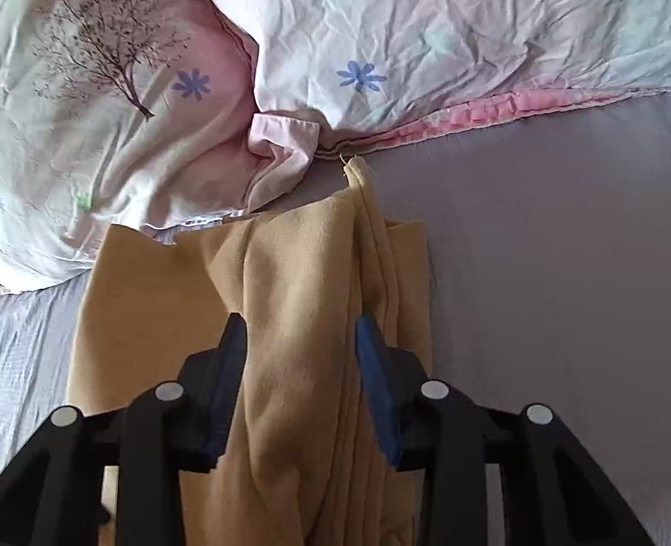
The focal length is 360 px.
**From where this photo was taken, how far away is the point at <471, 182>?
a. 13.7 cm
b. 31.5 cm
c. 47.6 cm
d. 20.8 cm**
d

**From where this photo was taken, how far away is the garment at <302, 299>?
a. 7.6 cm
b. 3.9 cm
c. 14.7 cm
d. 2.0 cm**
c

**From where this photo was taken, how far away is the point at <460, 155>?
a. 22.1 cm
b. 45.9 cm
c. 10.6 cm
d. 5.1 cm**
a

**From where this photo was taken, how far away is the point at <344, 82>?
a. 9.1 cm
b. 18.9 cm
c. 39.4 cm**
b

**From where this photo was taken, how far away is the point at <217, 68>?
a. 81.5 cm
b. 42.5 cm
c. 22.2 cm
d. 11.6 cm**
c

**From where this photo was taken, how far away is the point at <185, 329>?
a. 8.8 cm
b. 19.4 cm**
b

